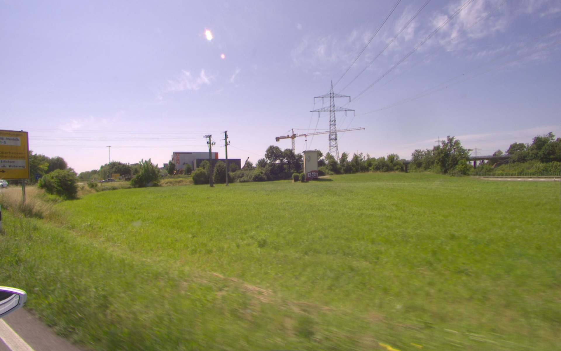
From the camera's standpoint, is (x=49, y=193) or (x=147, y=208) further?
(x=49, y=193)

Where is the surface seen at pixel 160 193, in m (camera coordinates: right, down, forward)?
(-20.44, 2.03, 48.89)

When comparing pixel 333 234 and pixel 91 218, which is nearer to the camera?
pixel 333 234

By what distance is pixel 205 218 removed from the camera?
18.1 metres

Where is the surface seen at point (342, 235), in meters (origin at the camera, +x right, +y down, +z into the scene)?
(2.52, 2.15, 11.66)

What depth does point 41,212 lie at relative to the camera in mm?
16771

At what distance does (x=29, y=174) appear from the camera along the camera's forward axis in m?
17.7

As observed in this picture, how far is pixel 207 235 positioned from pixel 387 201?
742 inches

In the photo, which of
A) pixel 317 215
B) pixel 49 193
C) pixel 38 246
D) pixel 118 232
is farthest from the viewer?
pixel 49 193

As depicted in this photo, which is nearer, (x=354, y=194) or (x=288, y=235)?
(x=288, y=235)

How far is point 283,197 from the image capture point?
3188 cm

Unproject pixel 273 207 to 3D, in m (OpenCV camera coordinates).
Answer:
(-0.62, 2.03, 23.03)

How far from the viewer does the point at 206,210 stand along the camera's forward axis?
22.9 m

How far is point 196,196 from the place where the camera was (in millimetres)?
39565

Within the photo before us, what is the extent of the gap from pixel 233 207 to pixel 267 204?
2.92m

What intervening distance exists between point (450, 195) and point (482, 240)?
22056 millimetres

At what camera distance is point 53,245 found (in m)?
7.04

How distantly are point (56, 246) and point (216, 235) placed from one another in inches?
277

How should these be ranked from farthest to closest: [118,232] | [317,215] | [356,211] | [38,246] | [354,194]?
[354,194], [356,211], [317,215], [118,232], [38,246]

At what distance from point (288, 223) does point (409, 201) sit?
15.6 metres

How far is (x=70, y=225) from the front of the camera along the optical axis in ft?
47.9

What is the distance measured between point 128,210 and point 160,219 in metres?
9.06

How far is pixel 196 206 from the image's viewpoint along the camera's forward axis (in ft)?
84.3
